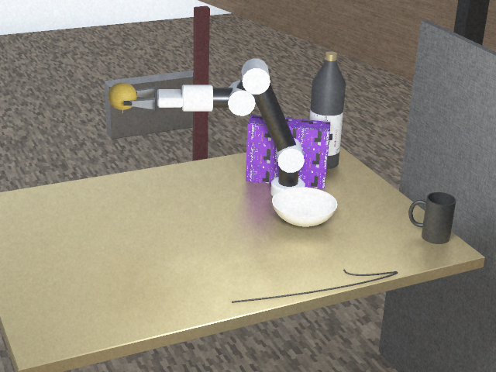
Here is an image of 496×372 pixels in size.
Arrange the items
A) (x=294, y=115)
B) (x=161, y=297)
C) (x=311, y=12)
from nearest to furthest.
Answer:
(x=161, y=297) → (x=294, y=115) → (x=311, y=12)

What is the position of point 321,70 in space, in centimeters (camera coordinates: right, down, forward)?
(19.0, -29.8, 225.9)

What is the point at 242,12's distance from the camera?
6645 millimetres

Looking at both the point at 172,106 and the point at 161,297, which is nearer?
the point at 161,297

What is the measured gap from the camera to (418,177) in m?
2.647

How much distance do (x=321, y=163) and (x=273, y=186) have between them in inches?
5.51

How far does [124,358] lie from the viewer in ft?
9.703

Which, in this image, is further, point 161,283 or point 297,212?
point 297,212

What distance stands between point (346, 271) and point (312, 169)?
0.409 m

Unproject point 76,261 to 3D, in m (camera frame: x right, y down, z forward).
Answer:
(-0.373, 0.164, 1.896)

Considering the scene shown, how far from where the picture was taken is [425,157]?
259.7cm

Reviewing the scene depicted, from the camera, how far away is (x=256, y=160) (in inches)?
88.15

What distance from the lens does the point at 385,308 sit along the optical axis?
2.950 m

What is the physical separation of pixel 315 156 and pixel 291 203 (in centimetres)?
15.2

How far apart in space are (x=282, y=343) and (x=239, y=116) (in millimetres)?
2068

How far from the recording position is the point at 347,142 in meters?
4.631

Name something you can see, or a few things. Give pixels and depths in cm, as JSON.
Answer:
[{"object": "box", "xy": [266, 151], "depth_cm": 222.3}, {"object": "bottle", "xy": [329, 103], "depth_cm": 226.4}]

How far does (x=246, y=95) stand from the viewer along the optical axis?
2.070 meters
